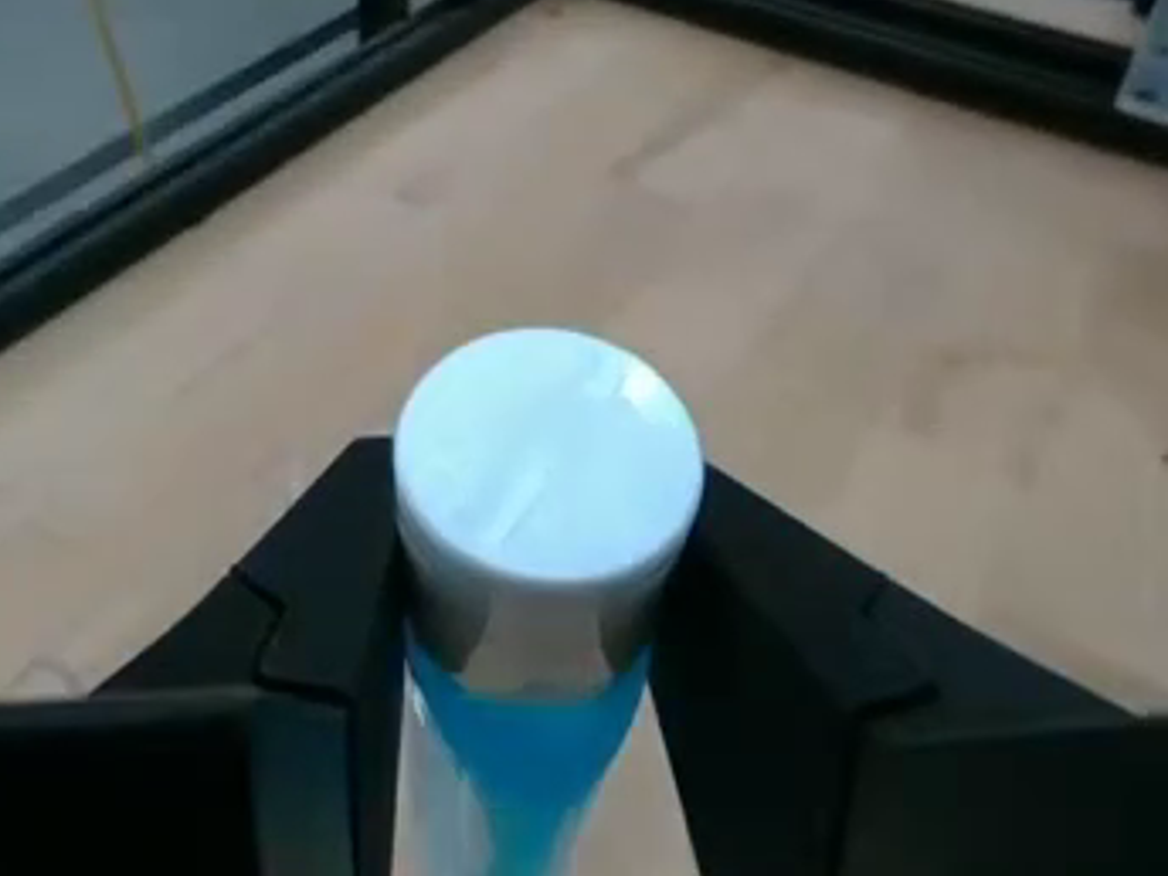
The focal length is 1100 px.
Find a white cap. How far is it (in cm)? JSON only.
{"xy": [544, 446], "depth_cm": 8.2}
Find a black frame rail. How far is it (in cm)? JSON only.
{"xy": [969, 56], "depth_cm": 51.3}
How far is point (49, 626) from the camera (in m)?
0.29
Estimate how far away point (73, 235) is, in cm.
39.4
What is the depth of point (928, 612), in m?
0.07
